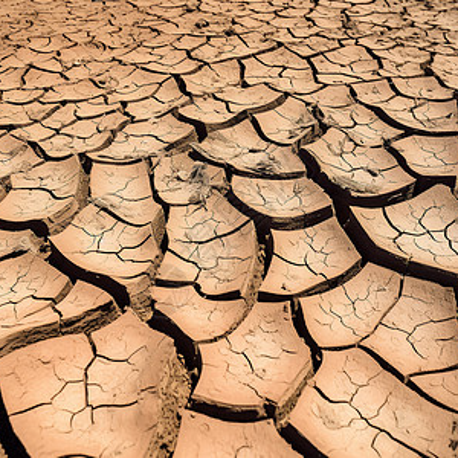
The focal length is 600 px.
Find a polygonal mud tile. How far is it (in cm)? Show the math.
Pixel: (254, 364)
Edges: (205, 403), (293, 328)
Size in the image = √((293 − 205)² + (403 − 328)²) = 116 px
True size ≈ 15.0 cm
Depth = focal length × true size ÷ size in the image = 600 × 15.0 ÷ 116 = 77.6 cm
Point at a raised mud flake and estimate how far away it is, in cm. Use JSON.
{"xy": [443, 238], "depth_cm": 93.5}
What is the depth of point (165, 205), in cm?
102.7
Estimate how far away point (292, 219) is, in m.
0.97
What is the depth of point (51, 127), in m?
1.25
